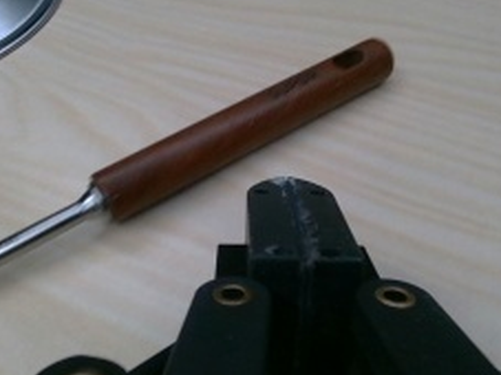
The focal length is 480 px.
To grasp the brown wooden handle, the gripper must open about 0.017 meters.
The Euclidean distance from the thin metal shank @ column 87, row 208 to the brown wooden handle @ column 157, row 170 measures 0.025 meters.
